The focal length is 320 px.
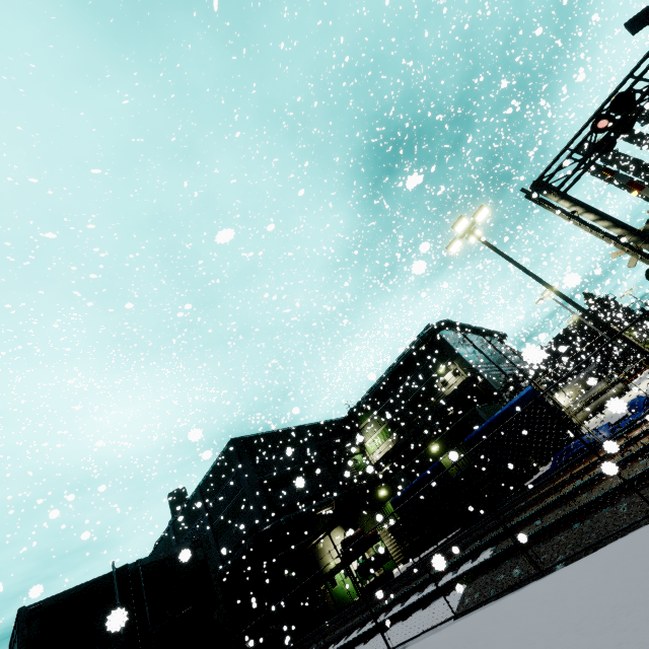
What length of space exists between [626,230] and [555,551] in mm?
11762

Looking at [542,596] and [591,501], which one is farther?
[591,501]

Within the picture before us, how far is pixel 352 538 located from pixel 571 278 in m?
20.7

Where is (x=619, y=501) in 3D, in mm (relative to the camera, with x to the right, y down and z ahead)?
(5323, 3197, 5863)

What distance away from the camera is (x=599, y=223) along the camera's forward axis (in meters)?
12.4

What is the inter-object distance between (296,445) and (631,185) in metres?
31.1

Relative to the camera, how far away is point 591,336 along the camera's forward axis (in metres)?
58.3

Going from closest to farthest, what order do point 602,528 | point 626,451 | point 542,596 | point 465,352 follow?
point 542,596
point 602,528
point 626,451
point 465,352

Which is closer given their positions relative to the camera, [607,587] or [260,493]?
[607,587]

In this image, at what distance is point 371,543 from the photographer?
1873 centimetres

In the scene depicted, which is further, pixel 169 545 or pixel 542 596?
pixel 169 545

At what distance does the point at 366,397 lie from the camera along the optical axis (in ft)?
122

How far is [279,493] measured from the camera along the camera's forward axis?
1107 inches

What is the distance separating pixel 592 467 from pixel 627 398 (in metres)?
22.6

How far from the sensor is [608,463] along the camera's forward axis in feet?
14.2

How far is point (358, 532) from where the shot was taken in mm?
19812

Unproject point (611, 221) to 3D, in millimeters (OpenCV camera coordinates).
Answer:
(10714, -3836, 12094)

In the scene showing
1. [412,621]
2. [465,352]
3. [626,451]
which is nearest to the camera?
[412,621]

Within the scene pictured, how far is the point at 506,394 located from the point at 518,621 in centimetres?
2978

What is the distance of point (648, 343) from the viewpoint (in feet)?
180

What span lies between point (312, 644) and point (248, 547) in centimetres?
982

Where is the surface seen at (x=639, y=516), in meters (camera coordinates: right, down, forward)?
(4.84, 2.95, 4.99)

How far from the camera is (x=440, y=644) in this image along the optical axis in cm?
584
